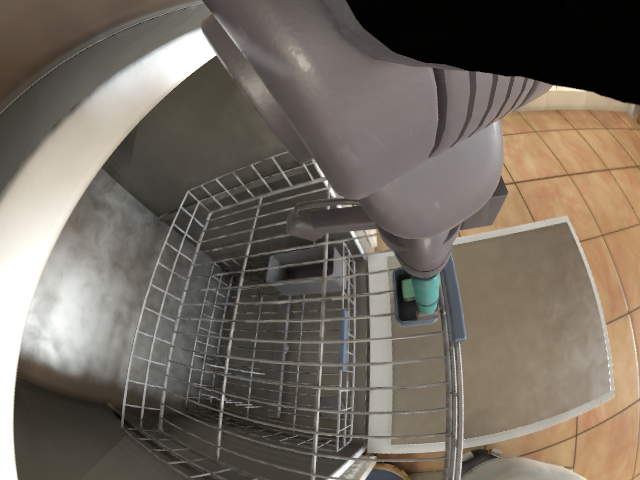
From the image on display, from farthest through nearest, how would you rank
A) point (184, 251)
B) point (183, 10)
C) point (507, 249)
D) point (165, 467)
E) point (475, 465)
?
1. point (184, 251)
2. point (507, 249)
3. point (475, 465)
4. point (165, 467)
5. point (183, 10)

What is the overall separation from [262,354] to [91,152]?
78.2 centimetres

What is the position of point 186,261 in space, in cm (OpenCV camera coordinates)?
(-43.2, 7.0, 71.9)

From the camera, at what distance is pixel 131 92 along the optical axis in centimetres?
7.4

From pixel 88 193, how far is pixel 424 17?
71.7 cm

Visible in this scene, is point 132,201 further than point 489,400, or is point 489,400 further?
point 132,201

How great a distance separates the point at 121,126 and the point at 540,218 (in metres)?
1.15

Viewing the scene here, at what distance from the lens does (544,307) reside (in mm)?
447

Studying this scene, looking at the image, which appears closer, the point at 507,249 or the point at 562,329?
the point at 562,329

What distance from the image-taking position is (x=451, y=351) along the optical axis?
19.7 centimetres

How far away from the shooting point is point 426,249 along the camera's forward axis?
9.8cm

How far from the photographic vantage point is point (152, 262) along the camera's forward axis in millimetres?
594

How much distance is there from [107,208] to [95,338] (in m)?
0.33

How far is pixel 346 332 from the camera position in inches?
20.77

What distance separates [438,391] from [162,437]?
0.62 meters

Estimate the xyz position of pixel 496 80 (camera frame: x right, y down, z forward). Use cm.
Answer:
(2.4, -2.2, 2.3)

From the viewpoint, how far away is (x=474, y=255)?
0.62 meters

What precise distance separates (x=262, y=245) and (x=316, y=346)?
34.1cm

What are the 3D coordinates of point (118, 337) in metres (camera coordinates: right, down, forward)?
(-0.505, 0.244, 0.441)

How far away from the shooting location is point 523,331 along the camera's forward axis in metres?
0.45

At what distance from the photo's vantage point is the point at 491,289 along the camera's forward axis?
547 mm

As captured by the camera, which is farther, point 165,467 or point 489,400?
point 489,400

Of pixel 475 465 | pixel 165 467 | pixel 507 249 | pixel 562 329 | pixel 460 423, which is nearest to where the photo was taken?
pixel 460 423
